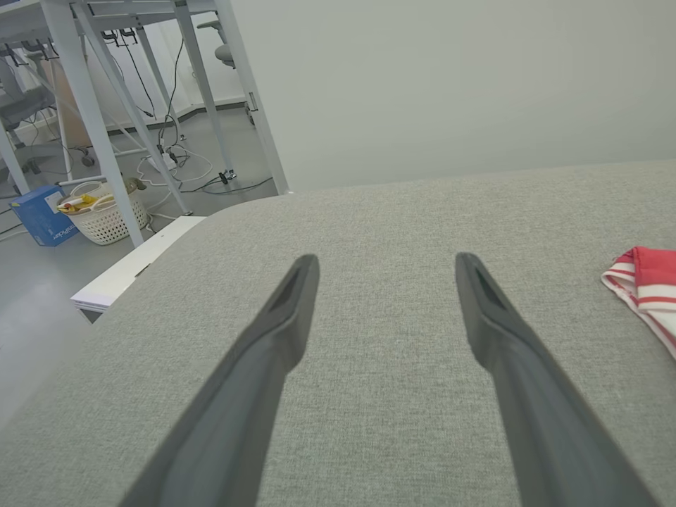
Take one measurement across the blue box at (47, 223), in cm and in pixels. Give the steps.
True size ≈ 22.5 cm
Opposite edges: (32, 190), (57, 243)
Apparent size = √((57 - 32)² + (243 - 190)²) = 59 px
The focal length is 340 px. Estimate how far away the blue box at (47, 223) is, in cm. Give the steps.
Distance from the camera = focal length × true size / apparent size = 340 × 22.5 / 59 = 129.7 cm
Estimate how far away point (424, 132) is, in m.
0.649
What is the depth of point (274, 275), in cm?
31.9
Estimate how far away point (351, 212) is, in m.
0.395
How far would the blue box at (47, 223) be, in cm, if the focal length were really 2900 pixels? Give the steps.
Distance from the camera = focal length × true size / apparent size = 2900 × 22.5 / 59 = 1105.9 cm
